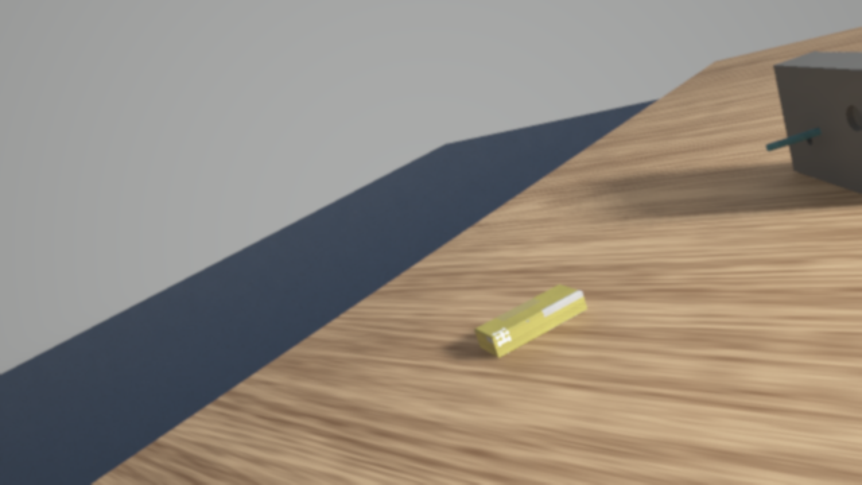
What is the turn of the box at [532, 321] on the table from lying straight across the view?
~25 deg
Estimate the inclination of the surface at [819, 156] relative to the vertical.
~0 deg
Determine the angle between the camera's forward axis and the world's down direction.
~75 deg
